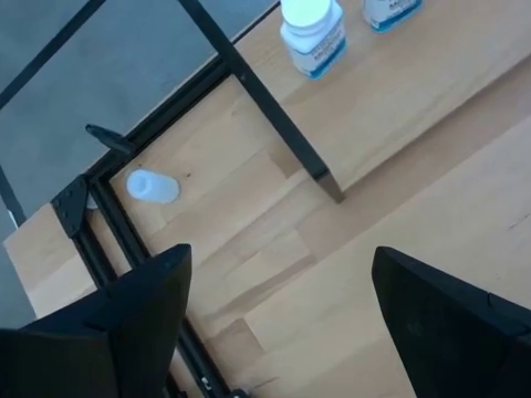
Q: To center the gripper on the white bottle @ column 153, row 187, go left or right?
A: Left.
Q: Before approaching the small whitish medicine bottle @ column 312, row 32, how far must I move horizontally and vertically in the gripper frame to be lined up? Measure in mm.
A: 38 millimetres to the right, 86 millimetres up.
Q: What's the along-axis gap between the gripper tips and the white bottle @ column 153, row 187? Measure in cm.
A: Approx. 28.0 centimetres.
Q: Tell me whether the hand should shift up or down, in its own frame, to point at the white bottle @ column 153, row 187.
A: Down.
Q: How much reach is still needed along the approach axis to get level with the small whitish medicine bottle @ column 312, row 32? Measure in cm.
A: Approx. 21.8 centimetres.
